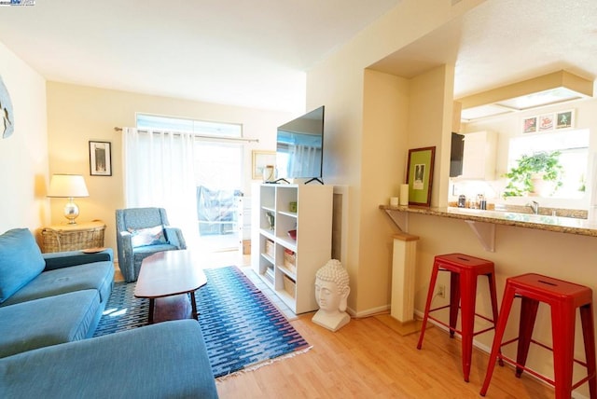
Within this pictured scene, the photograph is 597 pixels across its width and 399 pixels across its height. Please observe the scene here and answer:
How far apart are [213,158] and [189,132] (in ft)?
1.79

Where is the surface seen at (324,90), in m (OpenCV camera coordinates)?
(0.28, -1.18, 2.95)

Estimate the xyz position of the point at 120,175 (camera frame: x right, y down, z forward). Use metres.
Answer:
(-2.60, -0.35, 3.98)

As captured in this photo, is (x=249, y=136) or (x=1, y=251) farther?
(x=249, y=136)

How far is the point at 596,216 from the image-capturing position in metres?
3.02

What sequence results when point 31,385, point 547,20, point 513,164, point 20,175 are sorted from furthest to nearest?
1. point 513,164
2. point 20,175
3. point 547,20
4. point 31,385

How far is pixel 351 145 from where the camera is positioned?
2.55 metres

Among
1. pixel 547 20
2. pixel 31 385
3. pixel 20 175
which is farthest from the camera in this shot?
pixel 20 175

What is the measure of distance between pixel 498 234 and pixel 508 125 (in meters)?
3.23

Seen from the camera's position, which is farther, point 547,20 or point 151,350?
point 547,20

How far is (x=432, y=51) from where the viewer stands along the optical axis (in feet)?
6.75

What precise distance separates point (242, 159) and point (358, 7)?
10.4ft

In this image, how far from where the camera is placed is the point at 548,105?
3357mm

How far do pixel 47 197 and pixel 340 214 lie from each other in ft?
12.4

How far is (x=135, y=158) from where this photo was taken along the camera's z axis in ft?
12.9

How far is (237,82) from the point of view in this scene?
3562 mm

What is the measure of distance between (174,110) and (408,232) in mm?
3824

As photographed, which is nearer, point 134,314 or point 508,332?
point 508,332

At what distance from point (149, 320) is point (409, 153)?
2.68m

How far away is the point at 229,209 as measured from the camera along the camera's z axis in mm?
4789

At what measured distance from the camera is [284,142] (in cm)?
327

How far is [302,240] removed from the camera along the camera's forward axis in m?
2.55

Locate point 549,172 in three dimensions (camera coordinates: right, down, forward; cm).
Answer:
(344, -36, 372)
